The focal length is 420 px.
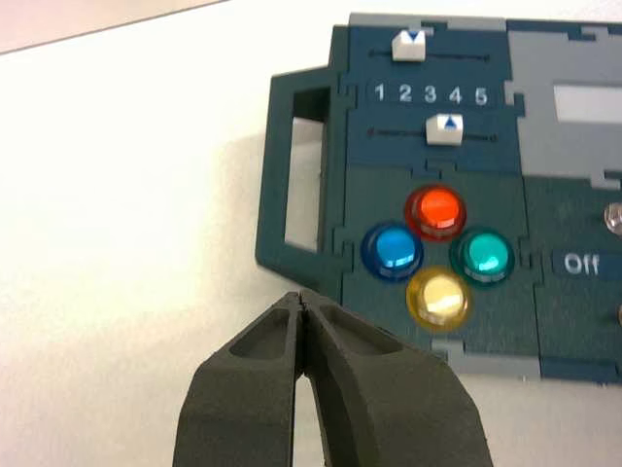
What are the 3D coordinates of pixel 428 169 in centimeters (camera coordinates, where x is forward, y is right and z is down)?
(24.5, 6.5, -3.6)

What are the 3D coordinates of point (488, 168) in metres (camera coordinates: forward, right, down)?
(0.247, 0.099, -0.037)

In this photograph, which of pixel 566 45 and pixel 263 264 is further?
pixel 566 45

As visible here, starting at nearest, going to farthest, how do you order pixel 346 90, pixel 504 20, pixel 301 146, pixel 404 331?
pixel 404 331 < pixel 346 90 < pixel 504 20 < pixel 301 146

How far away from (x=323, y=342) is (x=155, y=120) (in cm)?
29.7

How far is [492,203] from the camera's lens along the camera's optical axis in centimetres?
24.1

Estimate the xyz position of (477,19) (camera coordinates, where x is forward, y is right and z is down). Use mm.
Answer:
(278, 106, -137)

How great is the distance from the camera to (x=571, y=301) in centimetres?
22.8

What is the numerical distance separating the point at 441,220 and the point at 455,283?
3.4cm

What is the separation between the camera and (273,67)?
360mm

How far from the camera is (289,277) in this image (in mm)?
235

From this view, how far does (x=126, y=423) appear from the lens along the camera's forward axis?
0.274 m

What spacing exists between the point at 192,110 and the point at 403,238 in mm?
218

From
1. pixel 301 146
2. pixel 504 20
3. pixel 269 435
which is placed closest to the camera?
pixel 269 435

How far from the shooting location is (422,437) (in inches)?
2.79

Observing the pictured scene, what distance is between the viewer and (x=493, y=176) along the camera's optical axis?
24.6 cm

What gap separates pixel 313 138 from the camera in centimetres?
32.9

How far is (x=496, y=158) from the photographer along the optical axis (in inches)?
9.83

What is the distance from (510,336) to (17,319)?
32.2 centimetres

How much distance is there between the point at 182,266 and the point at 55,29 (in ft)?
0.805

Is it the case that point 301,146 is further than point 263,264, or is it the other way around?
point 301,146

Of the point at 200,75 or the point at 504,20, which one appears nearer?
the point at 504,20

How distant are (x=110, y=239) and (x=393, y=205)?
0.211 metres
